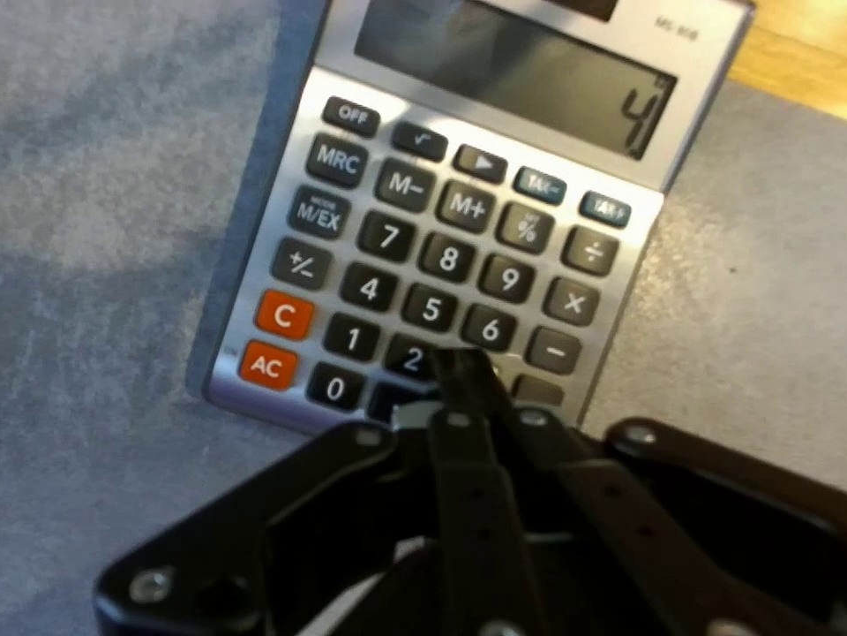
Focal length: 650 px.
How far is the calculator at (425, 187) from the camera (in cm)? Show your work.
Physical size ≈ 10.1 cm
Edges: (287, 142), (641, 259)
Size in pixels = √((641 − 287)² + (259 − 142)²) = 373 px
Distance = focal length × physical size ÷ size in pixels = 650 × 10.1 ÷ 373 = 17.6 cm
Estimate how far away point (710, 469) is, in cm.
10.9
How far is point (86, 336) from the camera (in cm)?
18.1
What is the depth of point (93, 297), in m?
0.18
